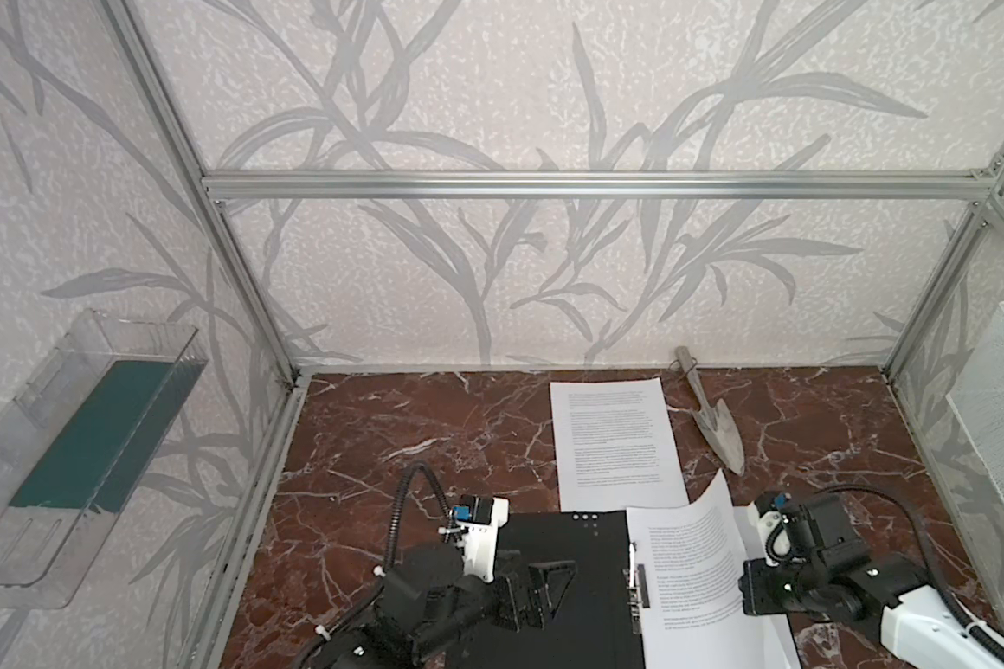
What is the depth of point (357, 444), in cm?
112.9
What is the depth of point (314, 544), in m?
0.99
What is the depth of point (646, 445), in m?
1.13
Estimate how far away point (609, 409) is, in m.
1.17
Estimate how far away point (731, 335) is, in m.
1.23
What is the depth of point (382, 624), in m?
0.61
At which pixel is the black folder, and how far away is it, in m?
(588, 653), 0.883 m
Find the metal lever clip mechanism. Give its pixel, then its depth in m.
(637, 595), 0.928 m
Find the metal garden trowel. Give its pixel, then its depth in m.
(711, 417), 1.161 m
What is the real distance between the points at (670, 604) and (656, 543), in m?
0.10
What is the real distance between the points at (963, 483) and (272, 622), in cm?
113.1
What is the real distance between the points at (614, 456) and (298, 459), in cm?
55.1
